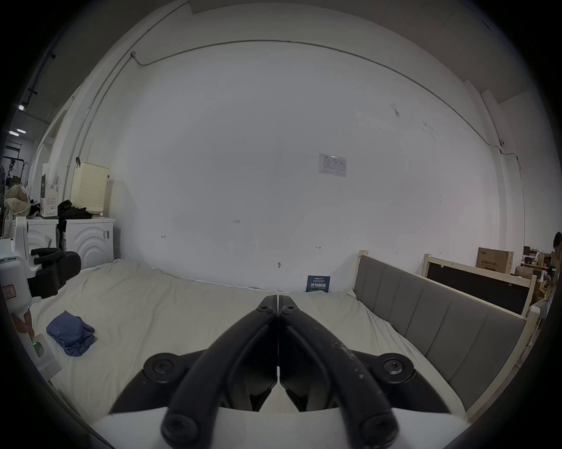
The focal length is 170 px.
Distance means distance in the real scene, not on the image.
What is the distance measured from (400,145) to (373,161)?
428mm

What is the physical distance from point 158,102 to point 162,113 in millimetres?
231

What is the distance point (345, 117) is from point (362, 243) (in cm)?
109.3

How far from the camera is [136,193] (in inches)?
45.41

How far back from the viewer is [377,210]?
121.0 centimetres

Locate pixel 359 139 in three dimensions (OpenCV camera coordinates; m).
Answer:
(0.673, -0.731, 1.199)

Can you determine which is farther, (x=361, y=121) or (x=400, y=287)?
(x=361, y=121)

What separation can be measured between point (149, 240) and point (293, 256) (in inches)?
49.25

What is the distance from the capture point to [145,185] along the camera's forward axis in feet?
3.781

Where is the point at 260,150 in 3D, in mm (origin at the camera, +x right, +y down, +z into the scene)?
(-153, -561, 1174)

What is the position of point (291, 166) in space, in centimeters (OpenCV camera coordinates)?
(7.6, -43.3, 118.6)

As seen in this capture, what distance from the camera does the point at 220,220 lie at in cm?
117.6

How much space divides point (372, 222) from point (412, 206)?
508 mm

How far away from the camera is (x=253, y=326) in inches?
2.79

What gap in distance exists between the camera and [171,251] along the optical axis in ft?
3.825

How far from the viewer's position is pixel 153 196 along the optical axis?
3.794 feet

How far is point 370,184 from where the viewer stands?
1206 mm

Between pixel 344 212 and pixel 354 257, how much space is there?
1.185 ft

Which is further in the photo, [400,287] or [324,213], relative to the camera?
[324,213]

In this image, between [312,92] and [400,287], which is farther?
[312,92]

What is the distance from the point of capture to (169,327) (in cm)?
49.0
